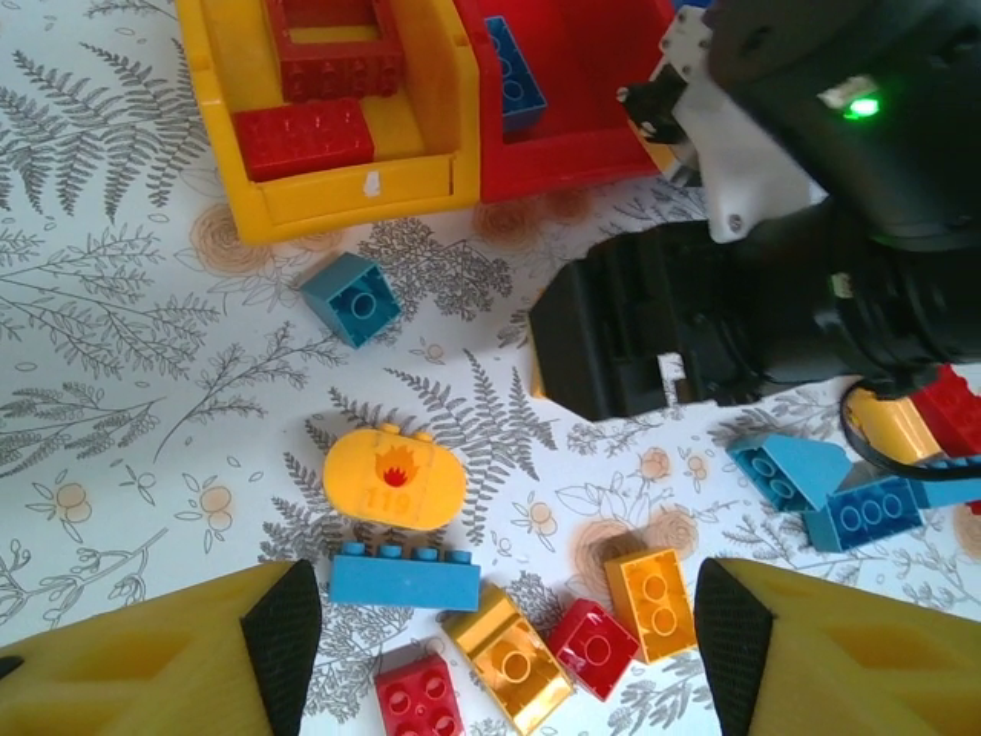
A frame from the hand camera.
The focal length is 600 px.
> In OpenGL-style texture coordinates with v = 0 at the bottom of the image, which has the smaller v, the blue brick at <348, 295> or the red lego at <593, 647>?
the red lego
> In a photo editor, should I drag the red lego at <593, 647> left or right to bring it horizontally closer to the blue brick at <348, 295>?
left
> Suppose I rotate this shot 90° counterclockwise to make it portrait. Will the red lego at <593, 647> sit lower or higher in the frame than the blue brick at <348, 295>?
higher
